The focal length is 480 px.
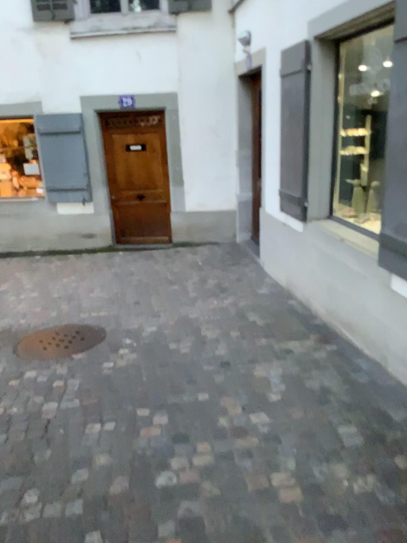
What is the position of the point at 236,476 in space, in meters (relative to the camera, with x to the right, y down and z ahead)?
(0.15, 0.91, 2.12)

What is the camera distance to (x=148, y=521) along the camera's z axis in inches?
75.4

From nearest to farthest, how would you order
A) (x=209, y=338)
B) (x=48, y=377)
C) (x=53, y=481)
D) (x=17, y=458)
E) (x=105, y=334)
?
1. (x=53, y=481)
2. (x=17, y=458)
3. (x=48, y=377)
4. (x=209, y=338)
5. (x=105, y=334)

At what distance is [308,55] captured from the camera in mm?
3719

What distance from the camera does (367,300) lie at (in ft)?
10.1

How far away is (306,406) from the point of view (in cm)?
264

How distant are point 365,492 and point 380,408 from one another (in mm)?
679

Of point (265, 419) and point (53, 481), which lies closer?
point (53, 481)

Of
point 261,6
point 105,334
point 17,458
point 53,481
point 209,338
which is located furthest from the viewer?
point 261,6

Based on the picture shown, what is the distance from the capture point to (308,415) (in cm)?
254

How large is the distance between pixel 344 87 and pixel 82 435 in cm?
323

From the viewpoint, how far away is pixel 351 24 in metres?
3.09

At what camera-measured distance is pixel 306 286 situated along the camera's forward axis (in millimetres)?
4234

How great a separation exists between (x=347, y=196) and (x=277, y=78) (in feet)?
4.24

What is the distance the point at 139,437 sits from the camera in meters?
2.47

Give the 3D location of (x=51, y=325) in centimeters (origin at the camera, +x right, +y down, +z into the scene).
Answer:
(-139, 49, 435)

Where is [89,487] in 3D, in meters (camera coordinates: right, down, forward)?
(-0.51, 0.96, 2.13)

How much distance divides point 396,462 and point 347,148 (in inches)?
103

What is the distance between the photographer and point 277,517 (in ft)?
6.15

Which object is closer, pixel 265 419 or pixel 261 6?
pixel 265 419

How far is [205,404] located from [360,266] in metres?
1.36

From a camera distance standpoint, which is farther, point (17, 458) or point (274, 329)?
point (274, 329)

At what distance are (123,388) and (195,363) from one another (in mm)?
539
